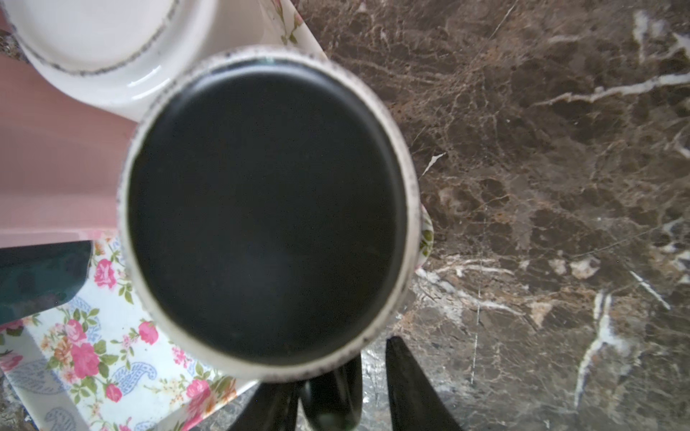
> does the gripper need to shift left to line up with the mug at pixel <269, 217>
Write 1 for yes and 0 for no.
1
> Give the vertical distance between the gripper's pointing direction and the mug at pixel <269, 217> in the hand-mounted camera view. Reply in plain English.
In the gripper frame, the vertical correction needed to align with the mug at pixel <269, 217> is 2.3 inches up.
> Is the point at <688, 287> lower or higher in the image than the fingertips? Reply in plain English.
In the image, the point at <688, 287> appears higher than the fingertips.
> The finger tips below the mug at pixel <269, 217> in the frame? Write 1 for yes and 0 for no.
1.
